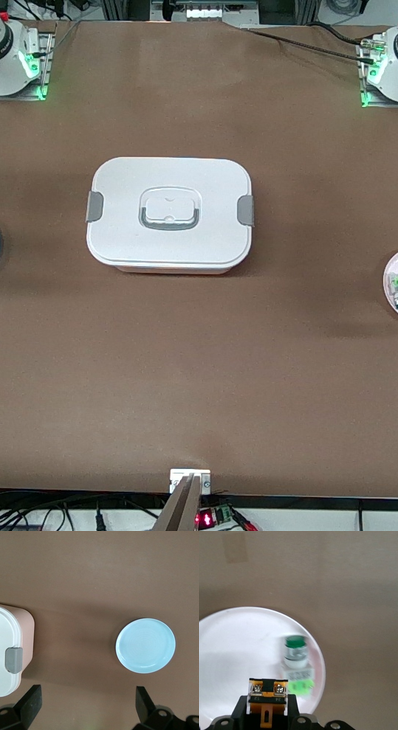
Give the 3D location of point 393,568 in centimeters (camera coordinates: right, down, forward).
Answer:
(11.6, -7.6, 25.0)

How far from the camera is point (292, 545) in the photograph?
214mm

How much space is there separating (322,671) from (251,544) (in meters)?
0.167

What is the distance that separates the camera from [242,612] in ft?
0.705

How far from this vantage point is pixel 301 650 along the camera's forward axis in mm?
222

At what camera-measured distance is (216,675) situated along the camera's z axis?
23.0 centimetres

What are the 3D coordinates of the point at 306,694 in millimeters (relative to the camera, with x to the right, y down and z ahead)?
(10, 80, 243)

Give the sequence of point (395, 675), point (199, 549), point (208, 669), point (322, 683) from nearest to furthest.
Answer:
point (199, 549), point (208, 669), point (322, 683), point (395, 675)

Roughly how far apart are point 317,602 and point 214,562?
0.125m

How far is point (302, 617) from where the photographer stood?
239 millimetres

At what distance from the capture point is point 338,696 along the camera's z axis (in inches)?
11.11

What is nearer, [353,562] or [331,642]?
[353,562]

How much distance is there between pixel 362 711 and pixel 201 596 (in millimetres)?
276

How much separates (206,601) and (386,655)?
246mm

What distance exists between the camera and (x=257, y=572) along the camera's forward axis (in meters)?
0.213

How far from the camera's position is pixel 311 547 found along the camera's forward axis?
8.66 inches

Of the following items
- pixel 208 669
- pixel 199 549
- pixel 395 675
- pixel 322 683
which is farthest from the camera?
pixel 395 675

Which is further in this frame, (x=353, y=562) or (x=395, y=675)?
(x=395, y=675)

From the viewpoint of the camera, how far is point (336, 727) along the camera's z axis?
11.0 centimetres

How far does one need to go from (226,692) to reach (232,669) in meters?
0.032

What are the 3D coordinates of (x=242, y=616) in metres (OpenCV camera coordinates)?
(-0.064, -0.015, 0.217)

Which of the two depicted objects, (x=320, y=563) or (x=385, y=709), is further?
(x=385, y=709)

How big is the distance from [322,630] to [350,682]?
9.0 centimetres
